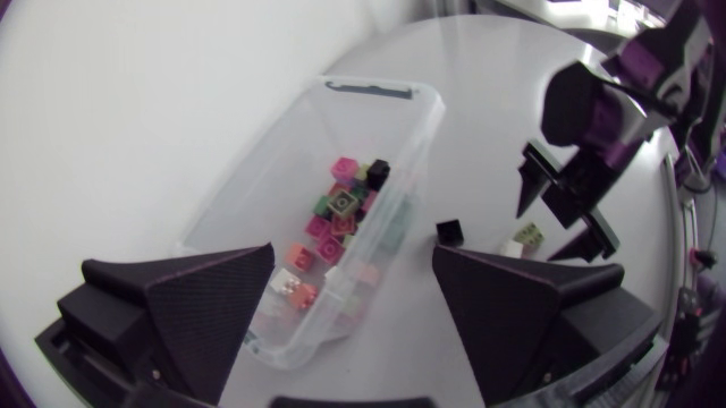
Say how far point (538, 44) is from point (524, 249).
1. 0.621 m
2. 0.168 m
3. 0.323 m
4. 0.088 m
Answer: 1.
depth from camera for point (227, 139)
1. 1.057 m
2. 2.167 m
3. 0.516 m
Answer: 3.
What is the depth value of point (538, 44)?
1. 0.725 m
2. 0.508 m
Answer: 2.
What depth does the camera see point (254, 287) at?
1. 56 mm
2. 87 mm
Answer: 2.
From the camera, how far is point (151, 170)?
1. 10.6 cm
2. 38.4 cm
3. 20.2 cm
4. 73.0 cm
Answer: 2.
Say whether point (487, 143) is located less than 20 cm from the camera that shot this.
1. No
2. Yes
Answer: 1.
